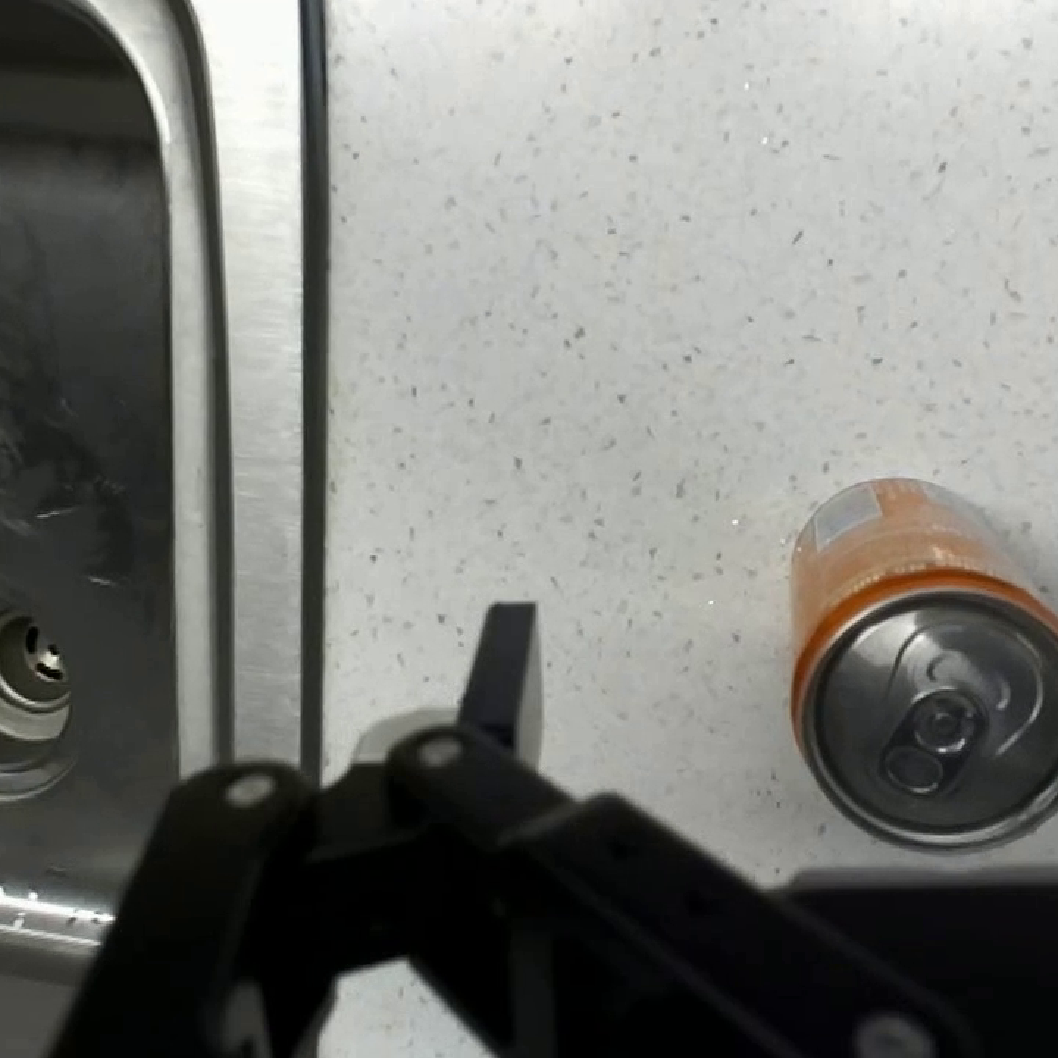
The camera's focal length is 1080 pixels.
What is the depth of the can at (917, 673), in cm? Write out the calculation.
Actual size ≈ 5.3 cm
Edges: (807, 758), (1031, 587)
Size in the image = √((1031 - 807)² + (758 - 587)²) = 282 px
Depth = focal length × actual size / size in the image = 1080 × 5.3 / 282 = 20.3 cm
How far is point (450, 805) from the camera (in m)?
0.107
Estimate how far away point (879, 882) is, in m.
0.099
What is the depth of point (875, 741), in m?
0.208
